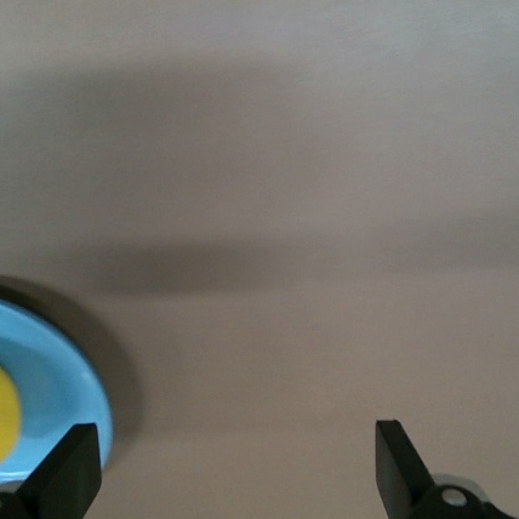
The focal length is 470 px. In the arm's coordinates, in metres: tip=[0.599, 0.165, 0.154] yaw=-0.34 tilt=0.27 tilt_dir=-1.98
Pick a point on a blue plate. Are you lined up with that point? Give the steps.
Blue plate: at (61, 388)
Going straight down, the gripper lands at: (254, 257)
Offset right in the image ≈ -0.141 m
Offset up in the image ≈ -0.096 m
Image right, in the arm's axes = (cos(yaw), sin(yaw)) = (cos(-0.34), sin(-0.34)) = (0.943, -0.333)
Image up, in the arm's axes = (-sin(yaw), cos(yaw)) = (0.333, 0.943)
Move = offset right · image right + offset up · image up = -0.141 · (0.943, -0.333) + (-0.096) · (0.333, 0.943) = (-0.165, -0.044) m
Goal = tip + move = (0.599, 0.165) + (-0.165, -0.044) = (0.434, 0.121) m
Distance to move = √((-0.165)² + (-0.044)²) = 0.171 m
Lined up (within 0.02 m)? 0.171 ≥ 0.02, so no
